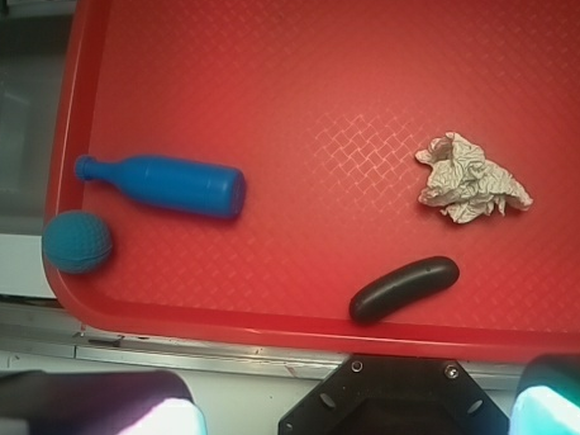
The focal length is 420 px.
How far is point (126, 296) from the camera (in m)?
0.28
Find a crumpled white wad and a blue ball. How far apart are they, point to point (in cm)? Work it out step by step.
Crumpled white wad: pixel (472, 179), depth ≈ 26.6 cm
Blue ball: pixel (77, 241), depth ≈ 25.5 cm
Difference in the image plane ≈ 25.2 cm
Depth difference = 26.6 - 25.5 = 1.1 cm
Straight-line distance = sqrt(difference in the image plane^2 + depth difference^2) = sqrt(25.2^2 + 1.1^2) = 25.2 cm
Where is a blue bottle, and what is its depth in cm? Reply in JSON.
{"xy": [165, 184], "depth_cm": 25.6}
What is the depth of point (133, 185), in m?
0.26
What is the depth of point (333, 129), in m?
0.29
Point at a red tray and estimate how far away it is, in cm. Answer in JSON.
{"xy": [341, 325], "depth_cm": 27.4}
